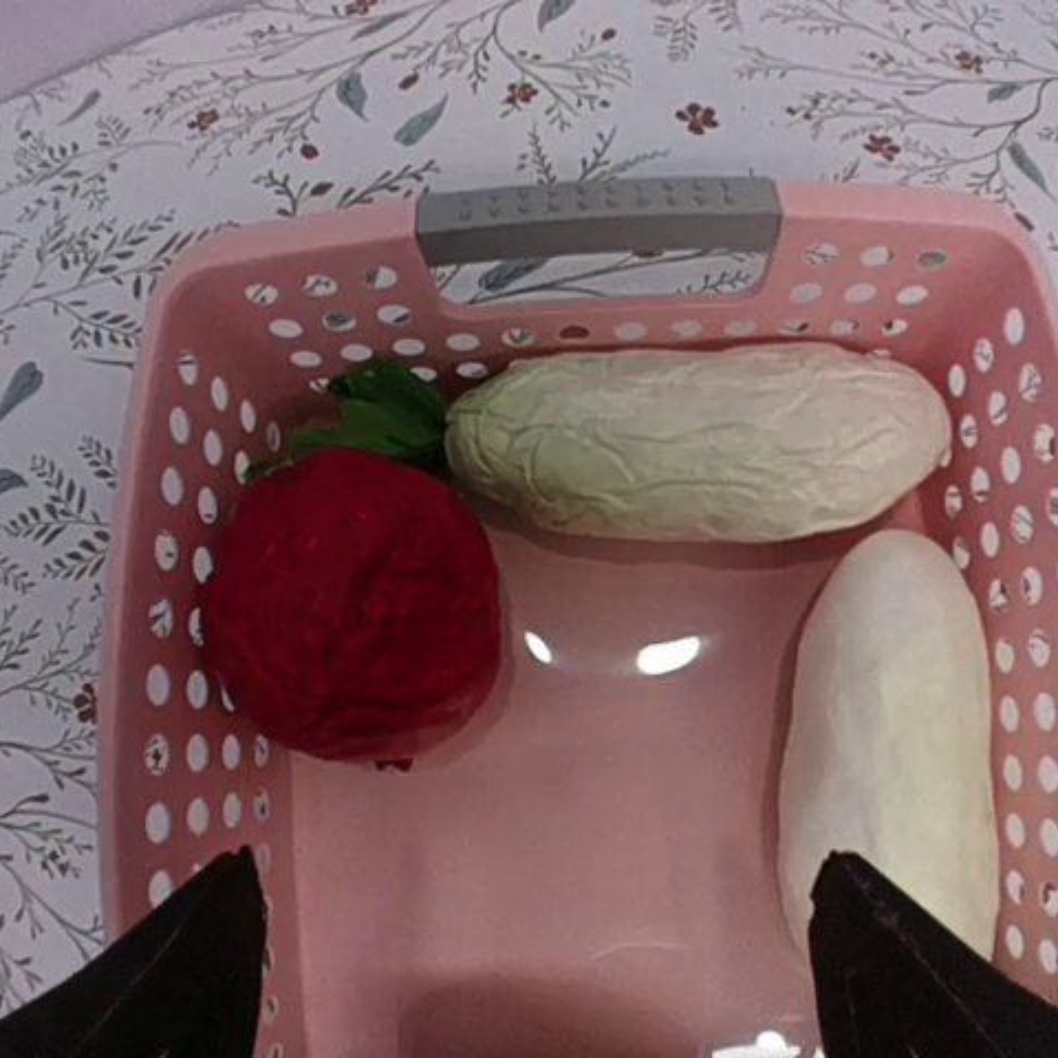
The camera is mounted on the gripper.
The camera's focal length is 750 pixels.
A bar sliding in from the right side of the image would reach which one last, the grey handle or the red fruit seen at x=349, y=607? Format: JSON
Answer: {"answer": "the red fruit"}
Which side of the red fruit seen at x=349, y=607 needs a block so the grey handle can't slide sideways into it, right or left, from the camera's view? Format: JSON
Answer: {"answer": "right"}
